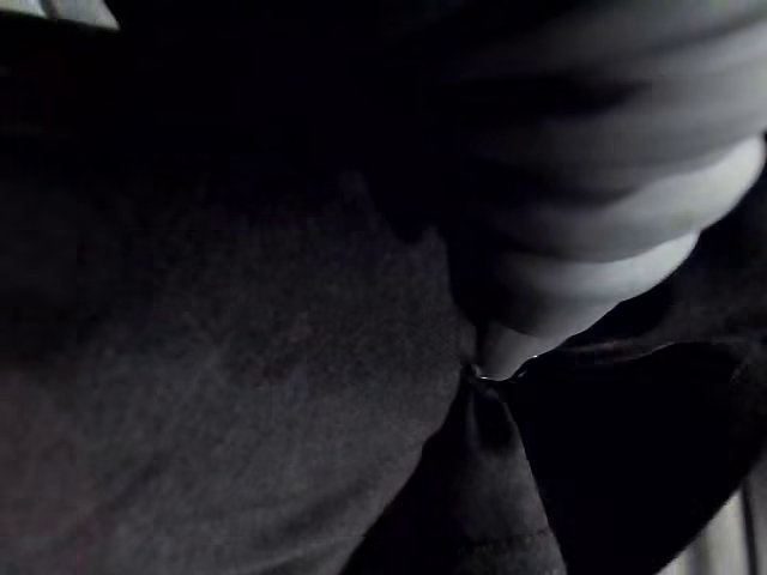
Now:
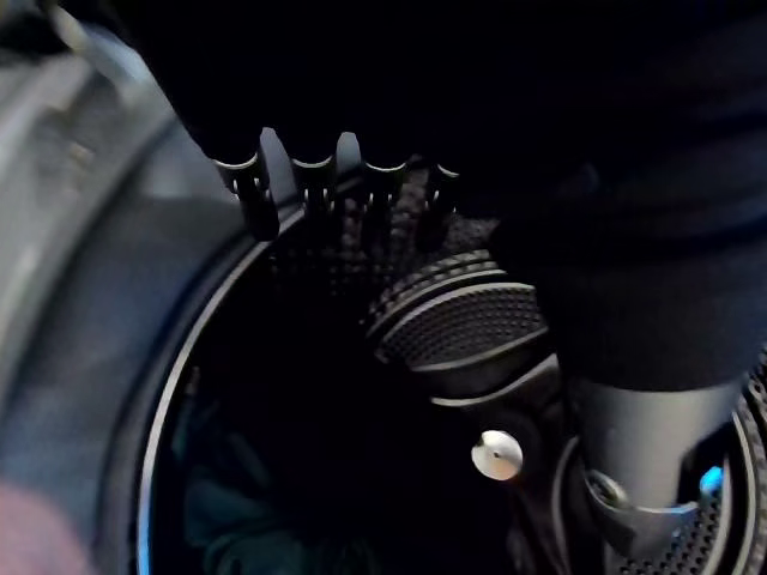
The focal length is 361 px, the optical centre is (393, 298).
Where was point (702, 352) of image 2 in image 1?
on the gripper
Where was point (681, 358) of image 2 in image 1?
on the gripper
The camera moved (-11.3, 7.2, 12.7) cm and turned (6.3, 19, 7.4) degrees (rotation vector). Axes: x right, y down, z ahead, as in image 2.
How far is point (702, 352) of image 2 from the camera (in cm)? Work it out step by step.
Same point in image 1: it moves with the camera, so can't triangulate
Depth: about 7.3 cm
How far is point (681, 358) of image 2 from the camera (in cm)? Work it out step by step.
Same point in image 1: it moves with the camera, so can't triangulate
Depth: about 7.6 cm
